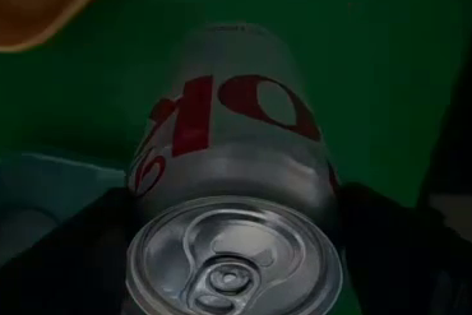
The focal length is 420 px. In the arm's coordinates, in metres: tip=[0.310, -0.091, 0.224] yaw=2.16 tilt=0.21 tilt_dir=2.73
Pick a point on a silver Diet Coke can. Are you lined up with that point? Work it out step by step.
Silver Diet Coke can: at (230, 208)
Going straight down, the gripper lands at: (226, 206)
Error right in the picture ~ -0.003 m
Error up in the picture ~ 0.006 m
Picture right, in the arm's axes = (cos(yaw), sin(yaw)) = (cos(2.16), sin(2.16)) = (-0.556, 0.831)
Picture up, in the arm's axes = (-sin(yaw), cos(yaw)) = (-0.831, -0.556)
Move = error right * picture right + error up * picture up = -0.003 * (-0.556, 0.831) + 0.006 * (-0.831, -0.556) = (-0.003, -0.006) m
Goal = tip + move = (0.310, -0.091) + (-0.003, -0.006) = (0.307, -0.097) m
Length of the move = sqrt((-0.003)**2 + (-0.006)**2) = 0.007 m
Lined up (within 0.02 m)? 0.007 < 0.02, so yes
